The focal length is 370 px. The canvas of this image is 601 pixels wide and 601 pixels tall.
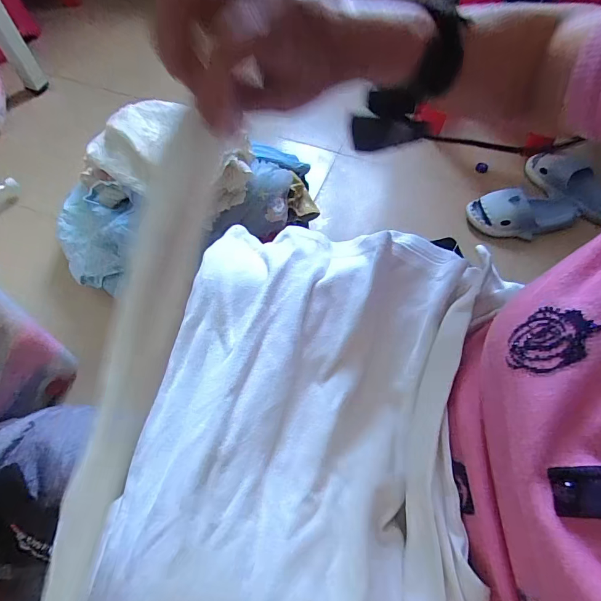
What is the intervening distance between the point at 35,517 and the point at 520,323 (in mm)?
635

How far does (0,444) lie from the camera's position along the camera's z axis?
1.738 feet

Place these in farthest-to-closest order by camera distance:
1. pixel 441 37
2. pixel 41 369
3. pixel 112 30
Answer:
pixel 112 30
pixel 41 369
pixel 441 37

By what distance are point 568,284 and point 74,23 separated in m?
1.49

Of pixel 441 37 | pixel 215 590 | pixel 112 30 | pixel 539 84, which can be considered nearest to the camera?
pixel 215 590

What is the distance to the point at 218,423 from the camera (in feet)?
0.83

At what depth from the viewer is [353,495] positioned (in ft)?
0.85

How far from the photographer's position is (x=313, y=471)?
263mm

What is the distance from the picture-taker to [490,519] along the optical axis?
0.681 ft

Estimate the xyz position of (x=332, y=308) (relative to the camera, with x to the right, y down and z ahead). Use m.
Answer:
(0.027, 0.006, 0.312)

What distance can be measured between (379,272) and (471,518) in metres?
0.19

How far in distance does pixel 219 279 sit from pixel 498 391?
0.22 m

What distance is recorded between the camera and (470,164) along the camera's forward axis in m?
1.01

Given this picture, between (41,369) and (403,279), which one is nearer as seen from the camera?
(403,279)

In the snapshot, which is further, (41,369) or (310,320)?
(41,369)

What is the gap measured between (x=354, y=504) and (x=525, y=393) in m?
0.14

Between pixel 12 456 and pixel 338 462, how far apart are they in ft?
1.72

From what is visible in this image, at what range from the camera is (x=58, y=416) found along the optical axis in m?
0.59

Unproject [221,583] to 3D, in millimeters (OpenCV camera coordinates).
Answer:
(-44, 160, 209)

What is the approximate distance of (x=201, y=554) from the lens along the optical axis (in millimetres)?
215

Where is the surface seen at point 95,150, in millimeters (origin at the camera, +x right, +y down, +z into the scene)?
(-412, -301, 744)

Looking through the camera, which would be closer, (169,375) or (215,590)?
(215,590)

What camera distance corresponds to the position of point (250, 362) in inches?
10.85
